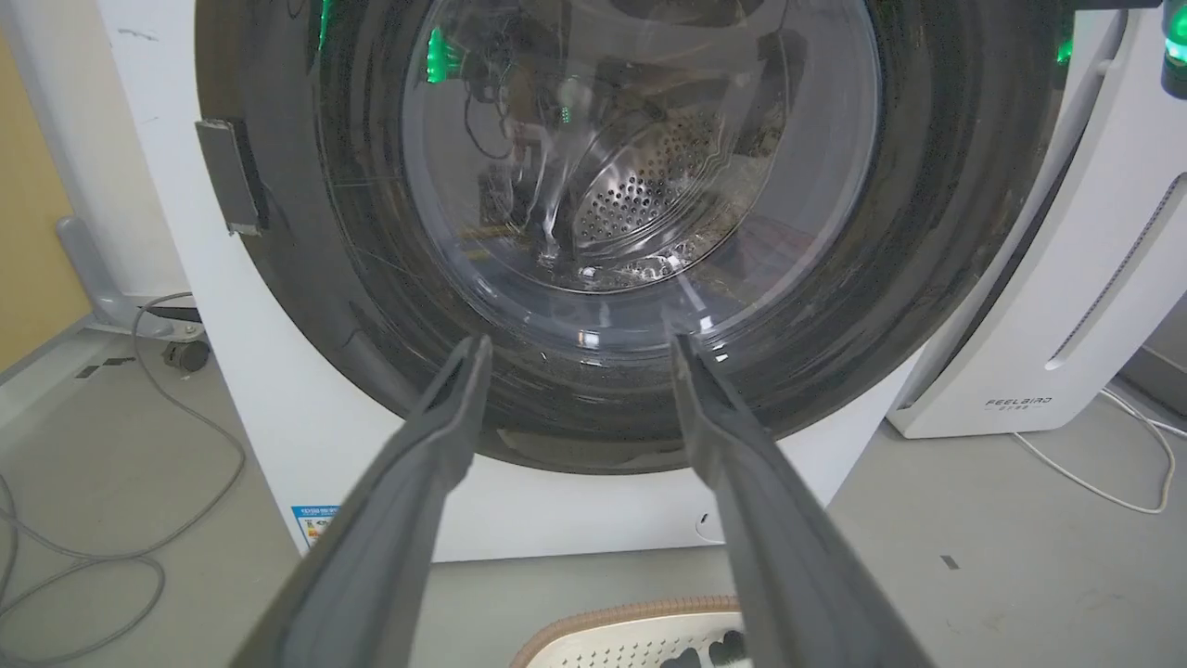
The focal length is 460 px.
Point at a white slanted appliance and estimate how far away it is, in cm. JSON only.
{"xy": [1047, 305], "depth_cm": 61.9}
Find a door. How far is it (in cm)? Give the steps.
Pixel: (371, 277)
Edges: (259, 237), (1003, 237)
Size in pixels = 1003 - 259 = 744 px
Actual size ~ 47.2 cm
Distance from the camera = focal length * actual size / size in pixels = 460 * 47.2 / 744 = 29.2 cm
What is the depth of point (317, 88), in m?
0.23
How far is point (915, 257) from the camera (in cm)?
30.9
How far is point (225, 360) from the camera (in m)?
0.34
